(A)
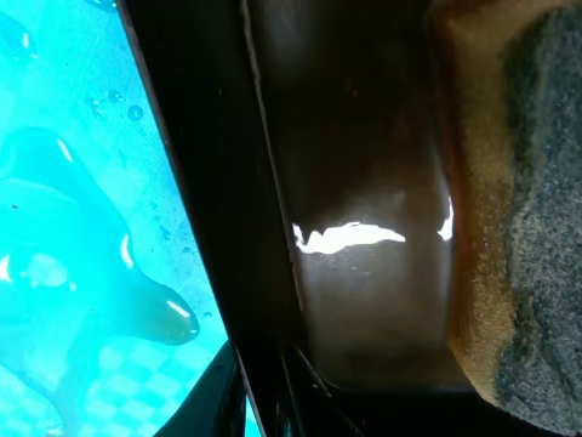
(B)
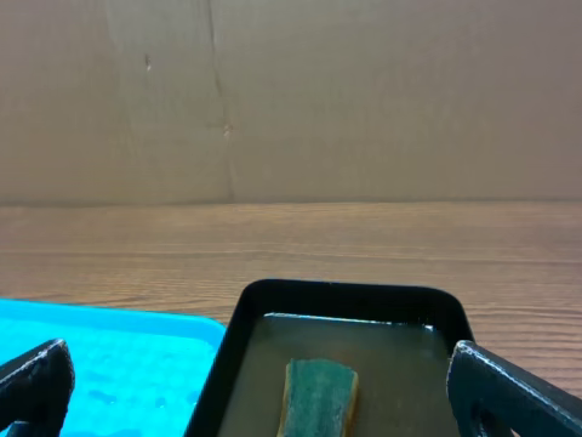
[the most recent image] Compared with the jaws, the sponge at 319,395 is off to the right.
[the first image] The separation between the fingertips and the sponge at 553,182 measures 77 millimeters.
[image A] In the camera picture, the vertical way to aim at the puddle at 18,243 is up.
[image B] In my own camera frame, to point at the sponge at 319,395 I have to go down.
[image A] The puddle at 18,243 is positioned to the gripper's left.
